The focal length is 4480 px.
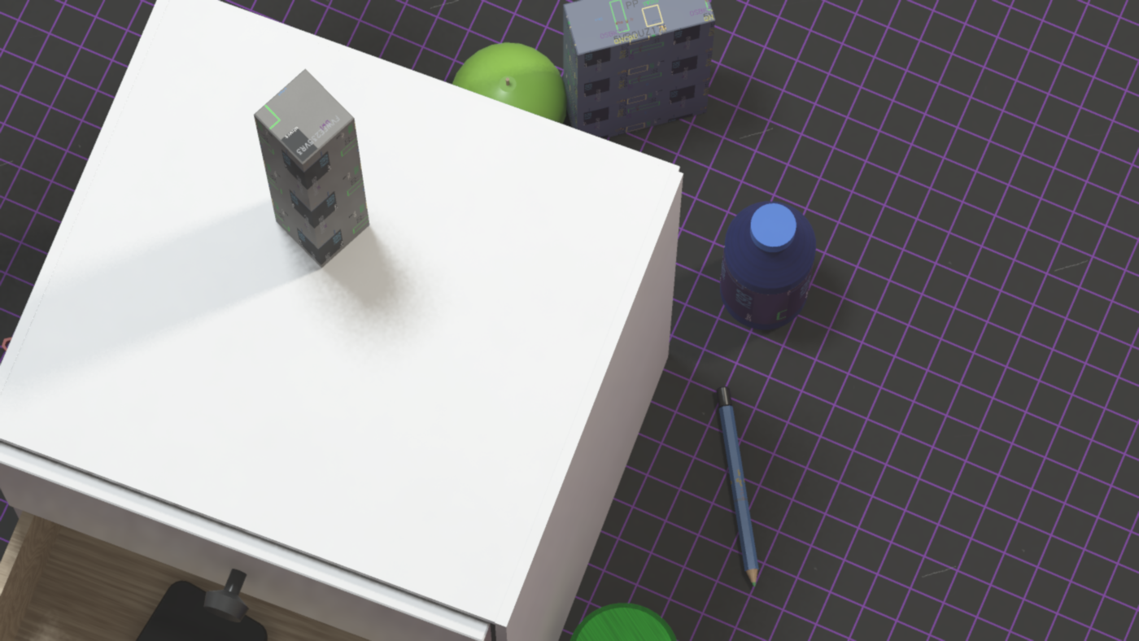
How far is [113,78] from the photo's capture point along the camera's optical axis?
315.3 cm

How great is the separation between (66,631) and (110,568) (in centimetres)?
5.0

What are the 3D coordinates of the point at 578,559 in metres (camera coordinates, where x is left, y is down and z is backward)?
(-0.006, 0.158, -2.967)

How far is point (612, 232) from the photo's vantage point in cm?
268.9

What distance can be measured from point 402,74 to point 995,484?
59.2cm

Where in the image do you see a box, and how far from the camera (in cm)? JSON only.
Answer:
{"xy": [635, 63], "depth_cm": 300.2}

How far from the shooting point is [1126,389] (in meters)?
3.09

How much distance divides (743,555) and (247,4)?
52.9 cm

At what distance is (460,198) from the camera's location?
2695mm

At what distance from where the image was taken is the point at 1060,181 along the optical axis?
313.2cm

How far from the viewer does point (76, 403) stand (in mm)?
2660

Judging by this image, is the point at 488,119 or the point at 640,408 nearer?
the point at 488,119

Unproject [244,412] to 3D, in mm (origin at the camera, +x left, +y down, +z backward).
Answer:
(193, 55, -2658)

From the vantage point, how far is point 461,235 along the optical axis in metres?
2.69

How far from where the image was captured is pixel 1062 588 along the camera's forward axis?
305.3 centimetres

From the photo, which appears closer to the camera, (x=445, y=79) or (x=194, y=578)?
(x=194, y=578)

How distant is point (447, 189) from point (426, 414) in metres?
0.14

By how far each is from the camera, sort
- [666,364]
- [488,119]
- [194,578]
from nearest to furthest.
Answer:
[488,119] < [194,578] < [666,364]
